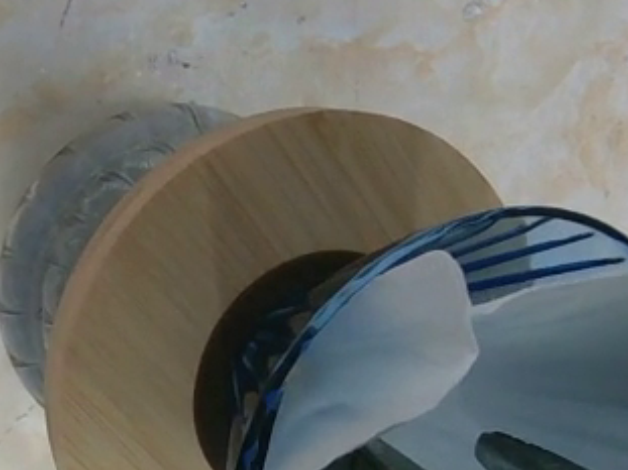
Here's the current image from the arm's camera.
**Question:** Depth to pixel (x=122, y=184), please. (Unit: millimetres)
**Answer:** I'd say 276 mm.

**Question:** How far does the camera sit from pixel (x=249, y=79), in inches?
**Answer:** Estimated at 11.6 in.

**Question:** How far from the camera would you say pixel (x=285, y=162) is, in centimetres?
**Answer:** 18.2 cm or so.

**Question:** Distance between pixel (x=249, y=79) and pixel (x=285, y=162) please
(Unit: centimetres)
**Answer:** Straight line: 11.9 cm.

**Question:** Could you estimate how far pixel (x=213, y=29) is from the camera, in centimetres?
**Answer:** Pixel (x=213, y=29) sits about 28.4 cm away.

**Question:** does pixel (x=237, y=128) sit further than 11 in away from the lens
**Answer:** No.

